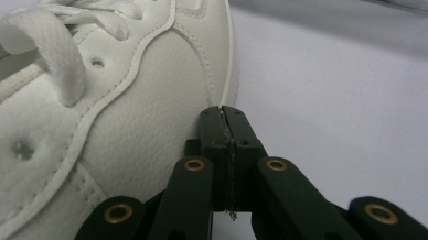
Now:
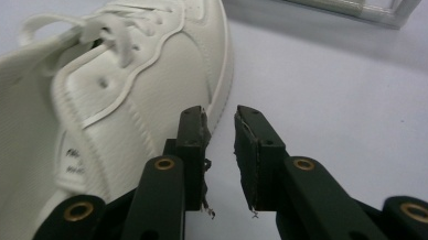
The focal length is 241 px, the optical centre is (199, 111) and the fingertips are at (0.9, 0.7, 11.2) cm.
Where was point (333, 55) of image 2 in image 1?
[362, 52]
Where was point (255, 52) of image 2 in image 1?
[265, 48]
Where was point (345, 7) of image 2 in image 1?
out of view
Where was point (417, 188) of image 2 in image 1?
out of view
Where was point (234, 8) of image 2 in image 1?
out of view
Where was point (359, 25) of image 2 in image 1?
[393, 14]
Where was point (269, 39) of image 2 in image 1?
[282, 31]
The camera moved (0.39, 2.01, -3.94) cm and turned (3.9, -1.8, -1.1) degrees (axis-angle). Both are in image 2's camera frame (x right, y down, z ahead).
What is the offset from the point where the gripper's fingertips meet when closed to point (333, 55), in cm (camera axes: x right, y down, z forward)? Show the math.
In image 1: (362, 52)
Lens distortion: small
Without the rotation = (362, 52) rotated by (-3.9, 1.8, 1.1) degrees = (372, 71)
Parallax in x = 372 - 333 = 39 px
Pixels from centre = 372 - 199 = 173 px
Depth = (focal length · move right - pixels from centre · move ahead) / parallax = (241 · 0.39 - 173 · (-3.94)) / 39 = (93.99 - (-681.62)) / 39 = 775.61 / 39 = 19.9 cm
Right of the camera ≈ 11.2 cm
Down from the camera ≈ -4.7 cm
Offset = (right, down, depth) - fingertips = (11.2, -4.7, 19.9) - (0.9, 0.7, 11.2) = (10.3, -5.4, 8.7) cm
Between the fingers? no
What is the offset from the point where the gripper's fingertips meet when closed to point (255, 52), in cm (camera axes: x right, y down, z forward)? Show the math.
In image 1: (265, 48)
Lens distortion: small
Without the rotation = (265, 48) rotated by (-3.9, 1.8, 1.1) degrees = (273, 66)
Parallax in x = 273 - 255 = 18 px
Pixels from centre = 273 - 199 = 74 px
Depth = (focal length · move right - pixels from centre · move ahead) / parallax = (241 · 0.39 - 74 · (-3.94)) / 18 = (93.99 - (-291.56)) / 18 = 385.55 / 18 = 21.4 cm
Right of the camera = (x - centre x) · depth / focal length = (255 - 199) · 21.4 / 241 = 5.0 cm
Down from the camera = (y - centre y) · depth / focal length = (52 - 111) · 21.4 / 241 = -5.2 cm
Offset = (right, down, depth) - fingertips = (5.0, -5.2, 21.4) - (0.9, 0.7, 11.2) = (4.1, -5.9, 10.2) cm
Between the fingers? no
